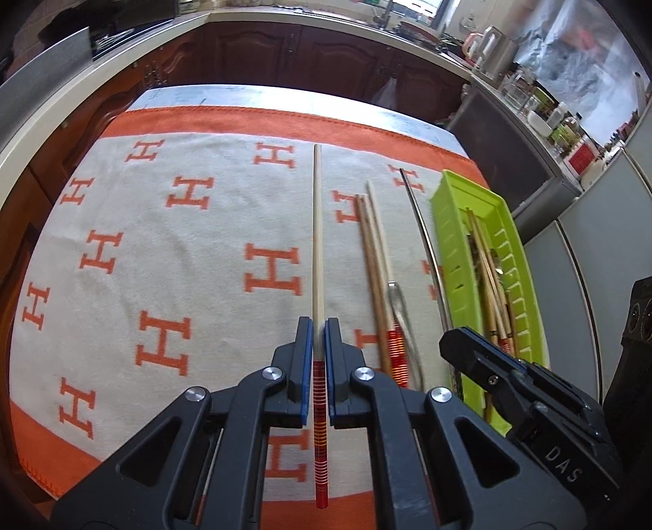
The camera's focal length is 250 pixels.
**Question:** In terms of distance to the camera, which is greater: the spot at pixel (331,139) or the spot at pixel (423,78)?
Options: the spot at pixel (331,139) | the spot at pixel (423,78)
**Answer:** the spot at pixel (423,78)

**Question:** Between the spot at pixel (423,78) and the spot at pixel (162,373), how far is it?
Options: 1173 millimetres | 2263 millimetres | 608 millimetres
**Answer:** 1173 millimetres

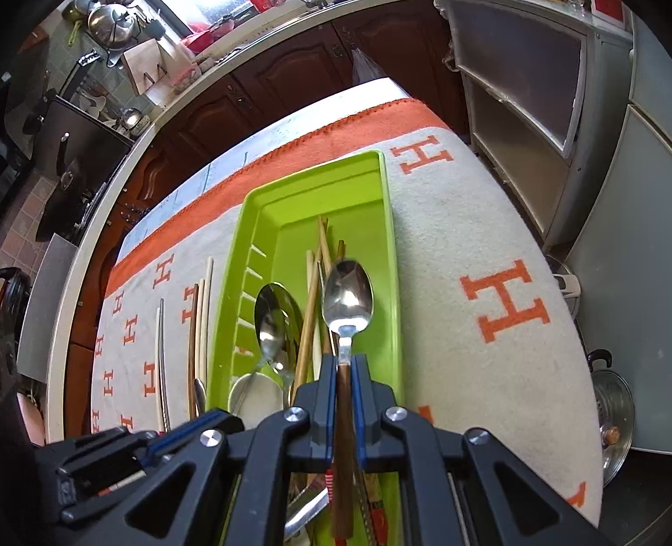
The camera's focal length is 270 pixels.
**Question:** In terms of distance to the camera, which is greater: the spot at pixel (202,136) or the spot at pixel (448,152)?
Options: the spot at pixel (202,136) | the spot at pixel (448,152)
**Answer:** the spot at pixel (202,136)

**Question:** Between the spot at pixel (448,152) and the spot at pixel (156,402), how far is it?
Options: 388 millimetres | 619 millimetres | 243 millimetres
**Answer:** 388 millimetres

